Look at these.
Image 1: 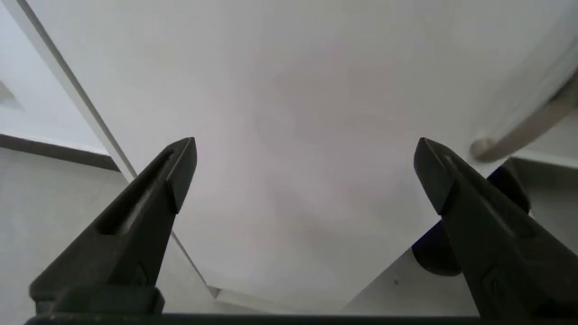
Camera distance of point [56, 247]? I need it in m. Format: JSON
{"answer_m": 0.629}
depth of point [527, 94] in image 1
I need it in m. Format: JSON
{"answer_m": 0.197}
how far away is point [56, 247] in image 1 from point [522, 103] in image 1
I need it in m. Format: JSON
{"answer_m": 0.818}
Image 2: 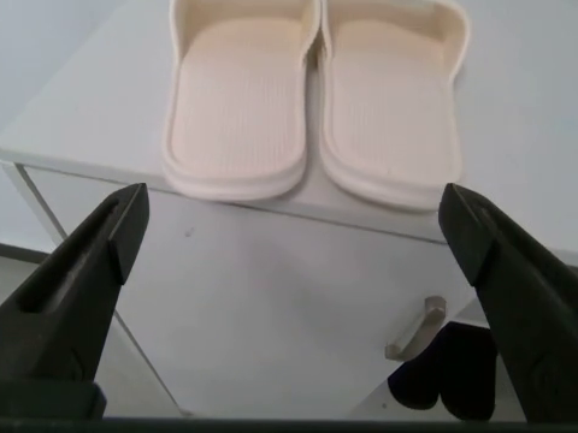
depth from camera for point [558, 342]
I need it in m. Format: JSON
{"answer_m": 0.079}
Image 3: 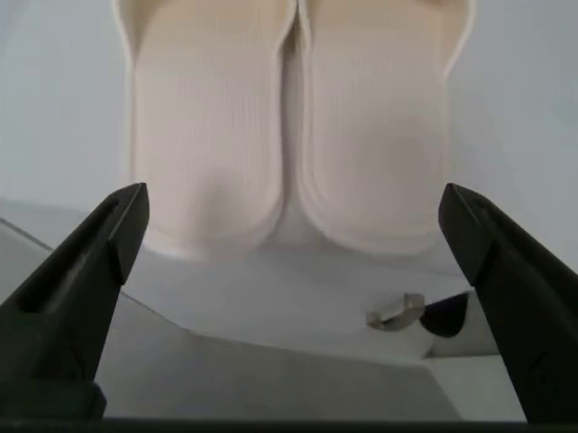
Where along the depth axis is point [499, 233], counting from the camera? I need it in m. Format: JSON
{"answer_m": 0.101}
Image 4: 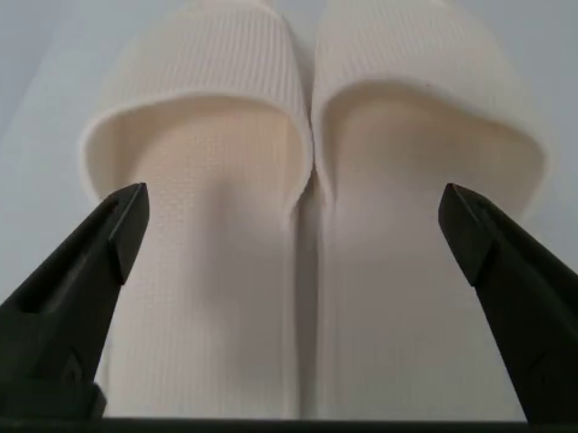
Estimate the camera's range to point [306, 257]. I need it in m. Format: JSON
{"answer_m": 0.161}
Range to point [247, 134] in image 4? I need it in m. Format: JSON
{"answer_m": 0.180}
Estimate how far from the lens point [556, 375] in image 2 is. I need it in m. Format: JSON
{"answer_m": 0.079}
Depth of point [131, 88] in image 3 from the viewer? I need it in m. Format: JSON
{"answer_m": 0.207}
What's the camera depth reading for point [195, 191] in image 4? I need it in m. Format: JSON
{"answer_m": 0.172}
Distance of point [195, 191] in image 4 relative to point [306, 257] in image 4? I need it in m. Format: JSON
{"answer_m": 0.057}
